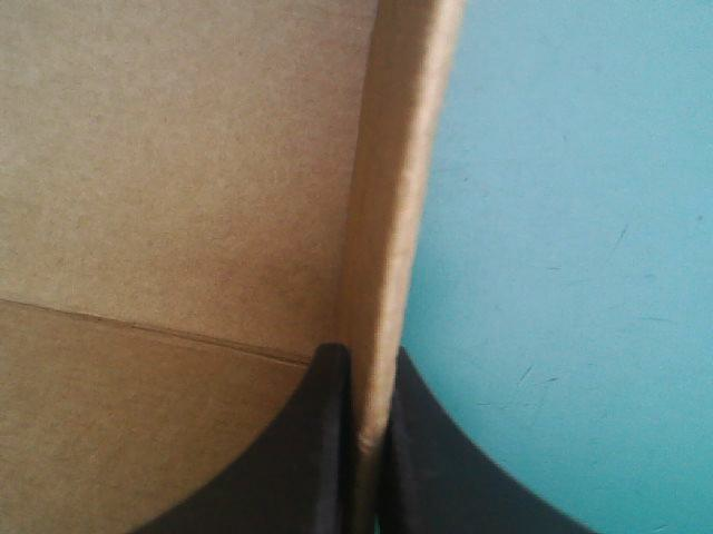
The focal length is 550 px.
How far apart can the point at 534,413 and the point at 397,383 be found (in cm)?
20.1

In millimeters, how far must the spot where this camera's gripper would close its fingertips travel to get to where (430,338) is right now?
158

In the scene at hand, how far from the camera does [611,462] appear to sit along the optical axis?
0.902 ft

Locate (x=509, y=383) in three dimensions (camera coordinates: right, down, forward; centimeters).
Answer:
(7.7, 7.1, 27.4)

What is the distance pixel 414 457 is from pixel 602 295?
0.225 metres

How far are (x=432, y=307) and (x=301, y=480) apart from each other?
20.9 cm

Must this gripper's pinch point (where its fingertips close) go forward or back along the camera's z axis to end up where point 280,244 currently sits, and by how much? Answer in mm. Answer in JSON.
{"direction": "forward", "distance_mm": 61}

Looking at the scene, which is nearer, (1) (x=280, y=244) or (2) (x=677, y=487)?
(1) (x=280, y=244)

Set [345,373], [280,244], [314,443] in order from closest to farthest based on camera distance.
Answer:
1. [314,443]
2. [345,373]
3. [280,244]

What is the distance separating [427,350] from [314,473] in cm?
20.9

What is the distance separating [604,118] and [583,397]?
0.451 feet

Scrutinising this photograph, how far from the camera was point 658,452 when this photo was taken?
10.78 inches

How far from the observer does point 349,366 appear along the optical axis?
114 mm

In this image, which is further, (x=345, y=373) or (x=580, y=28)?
(x=580, y=28)

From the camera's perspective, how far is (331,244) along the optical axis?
18.2 cm

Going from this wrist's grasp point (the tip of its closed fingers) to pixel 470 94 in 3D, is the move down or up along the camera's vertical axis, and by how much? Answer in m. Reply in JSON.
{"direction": "up", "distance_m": 0.104}

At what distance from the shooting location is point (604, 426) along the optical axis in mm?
274

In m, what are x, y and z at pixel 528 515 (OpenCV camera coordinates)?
(0.020, 0.031, 0.063)

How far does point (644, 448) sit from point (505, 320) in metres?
0.093

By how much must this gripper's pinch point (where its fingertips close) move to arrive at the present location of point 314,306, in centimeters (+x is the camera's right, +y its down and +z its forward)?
(-1.5, -1.0, 6.5)

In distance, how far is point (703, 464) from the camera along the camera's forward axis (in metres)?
0.273

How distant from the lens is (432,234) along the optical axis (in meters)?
0.274

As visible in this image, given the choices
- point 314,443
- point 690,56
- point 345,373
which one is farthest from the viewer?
point 690,56

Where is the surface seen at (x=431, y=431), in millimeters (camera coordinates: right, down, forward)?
(12, 29, 85)

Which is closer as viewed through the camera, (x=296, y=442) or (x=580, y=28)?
(x=296, y=442)

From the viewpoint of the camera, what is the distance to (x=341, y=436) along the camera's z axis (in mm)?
93

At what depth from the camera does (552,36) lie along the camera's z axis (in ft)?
0.880
